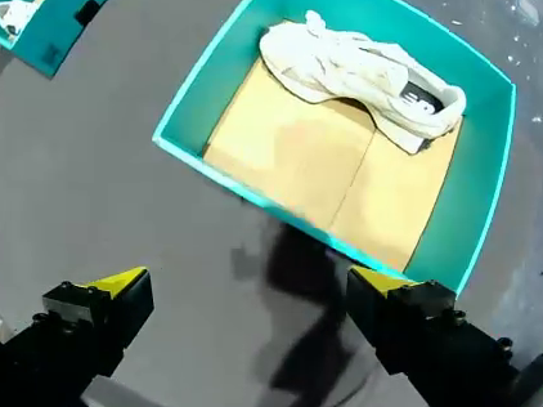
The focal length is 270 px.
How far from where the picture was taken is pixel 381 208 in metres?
0.37

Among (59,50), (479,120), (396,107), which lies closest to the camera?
(396,107)

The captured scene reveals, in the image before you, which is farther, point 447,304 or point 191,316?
point 191,316

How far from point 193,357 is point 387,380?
33.5 centimetres

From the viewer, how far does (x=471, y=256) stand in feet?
0.78

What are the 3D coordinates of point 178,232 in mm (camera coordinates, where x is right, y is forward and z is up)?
(-136, 385, -44)

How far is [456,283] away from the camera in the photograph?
243 mm

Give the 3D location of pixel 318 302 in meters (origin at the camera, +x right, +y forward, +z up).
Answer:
(0.070, 0.380, -0.145)

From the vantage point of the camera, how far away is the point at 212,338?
15.09 inches

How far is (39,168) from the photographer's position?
391 millimetres

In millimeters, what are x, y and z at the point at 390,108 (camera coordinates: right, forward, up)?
(145, 291, 109)

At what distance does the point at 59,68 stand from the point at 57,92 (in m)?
0.06

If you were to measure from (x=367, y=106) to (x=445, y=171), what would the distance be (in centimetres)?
17.2

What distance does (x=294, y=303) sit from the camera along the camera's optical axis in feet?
1.25

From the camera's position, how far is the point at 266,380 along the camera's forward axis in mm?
381

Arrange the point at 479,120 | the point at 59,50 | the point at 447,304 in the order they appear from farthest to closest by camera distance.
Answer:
the point at 59,50, the point at 479,120, the point at 447,304

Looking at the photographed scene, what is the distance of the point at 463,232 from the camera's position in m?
0.27

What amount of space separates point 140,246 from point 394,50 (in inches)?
17.74

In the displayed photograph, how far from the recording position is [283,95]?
37.5 centimetres

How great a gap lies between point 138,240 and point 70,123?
26.4 centimetres

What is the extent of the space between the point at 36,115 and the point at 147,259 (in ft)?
1.31

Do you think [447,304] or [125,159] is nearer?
[447,304]

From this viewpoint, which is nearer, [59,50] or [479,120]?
[479,120]
